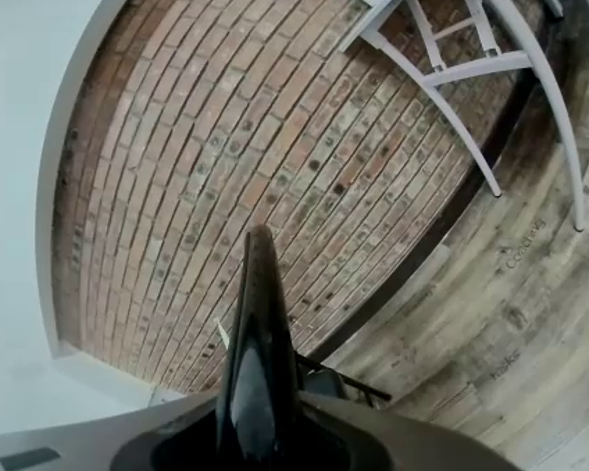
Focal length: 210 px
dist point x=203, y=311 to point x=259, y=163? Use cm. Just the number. 61.7
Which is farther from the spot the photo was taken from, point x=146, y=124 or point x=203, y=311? point x=203, y=311
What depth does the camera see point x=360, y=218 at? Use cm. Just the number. 75.1
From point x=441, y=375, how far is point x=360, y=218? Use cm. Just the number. 57.4
